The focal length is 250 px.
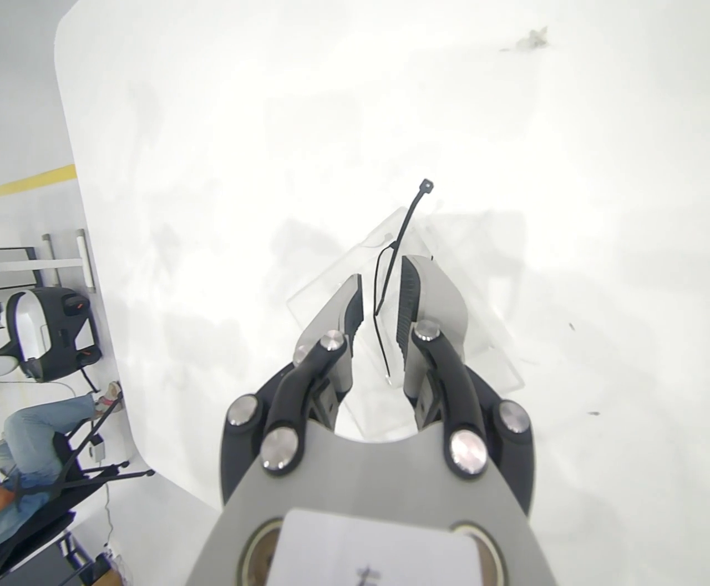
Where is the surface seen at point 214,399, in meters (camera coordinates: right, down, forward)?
(-0.175, 0.135, 0.266)

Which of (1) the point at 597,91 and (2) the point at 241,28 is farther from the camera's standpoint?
(2) the point at 241,28

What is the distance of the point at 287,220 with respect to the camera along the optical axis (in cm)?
19.0

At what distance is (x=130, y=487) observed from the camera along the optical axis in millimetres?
2244

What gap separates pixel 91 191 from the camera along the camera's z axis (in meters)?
0.320

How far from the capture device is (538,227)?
12.3 cm

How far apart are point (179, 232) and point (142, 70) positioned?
16.2 centimetres

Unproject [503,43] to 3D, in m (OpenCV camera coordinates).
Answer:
(0.061, -0.111, 0.119)

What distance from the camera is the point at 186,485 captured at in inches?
12.75

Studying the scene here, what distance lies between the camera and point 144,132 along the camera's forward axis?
25.4 centimetres

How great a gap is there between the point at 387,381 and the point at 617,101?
0.188 m

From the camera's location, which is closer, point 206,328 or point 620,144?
point 620,144

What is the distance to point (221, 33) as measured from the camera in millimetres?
193

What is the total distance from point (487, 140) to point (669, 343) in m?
0.125

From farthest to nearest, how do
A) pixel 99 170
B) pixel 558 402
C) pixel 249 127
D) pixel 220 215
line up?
pixel 99 170, pixel 220 215, pixel 249 127, pixel 558 402

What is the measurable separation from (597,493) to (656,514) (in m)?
0.025

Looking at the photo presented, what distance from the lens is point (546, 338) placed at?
0.129 m

